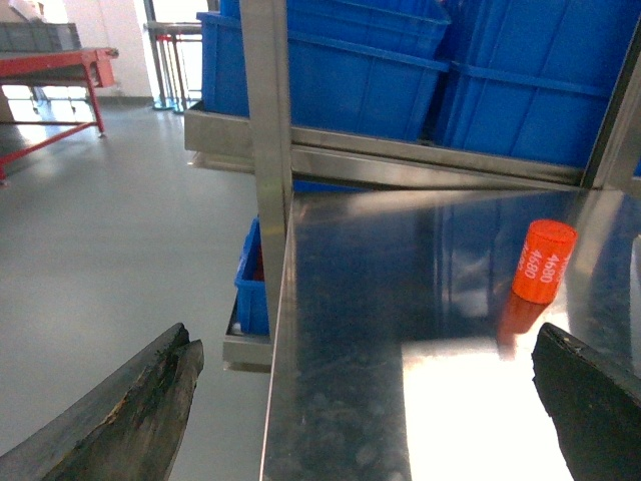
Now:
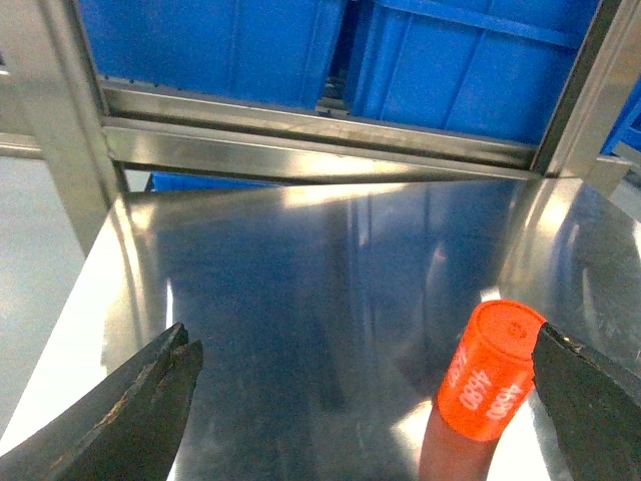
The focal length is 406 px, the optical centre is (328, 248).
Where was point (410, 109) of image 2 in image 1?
[484, 143]
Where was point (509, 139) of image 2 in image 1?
[561, 163]
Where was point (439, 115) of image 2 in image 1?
[506, 146]
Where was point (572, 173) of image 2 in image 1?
[612, 187]
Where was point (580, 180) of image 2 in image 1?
[619, 192]
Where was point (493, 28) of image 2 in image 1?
[545, 86]
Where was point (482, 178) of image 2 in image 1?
[540, 189]
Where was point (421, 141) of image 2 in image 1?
[493, 163]
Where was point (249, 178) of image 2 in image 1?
[374, 187]
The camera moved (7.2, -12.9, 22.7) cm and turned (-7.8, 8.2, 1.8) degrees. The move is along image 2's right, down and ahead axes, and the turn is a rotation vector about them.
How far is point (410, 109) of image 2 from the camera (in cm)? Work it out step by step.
Match in image 1: (484, 143)
Lens distortion: small
With the camera's turn undone = (484, 143) rotated by (7.8, -8.2, -1.8) degrees = (422, 83)
Disparity in y = 83 - 109 = -26 px
Pixels from centre = 83 - 248 = -165 px
Depth = (focal length * move down - pixels from centre * move ahead) / disparity = (406 * (-12.9) - (-165) * 22.7) / (-26) = (-5237.4 - (-3745.5)) / (-26) = -1491.9 / (-26) = 57.4 cm
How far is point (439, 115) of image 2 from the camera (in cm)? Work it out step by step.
Match in image 1: (506, 146)
Lens distortion: small
With the camera's turn undone = (506, 146) rotated by (7.8, -8.2, -1.8) degrees = (442, 87)
Disparity in y = 87 - 115 = -28 px
Pixels from centre = 87 - 248 = -161 px
Depth = (focal length * move down - pixels from centre * move ahead) / disparity = (406 * (-12.9) - (-161) * 22.7) / (-28) = (-5237.4 - (-3654.7)) / (-28) = -1582.7 / (-28) = 56.5 cm
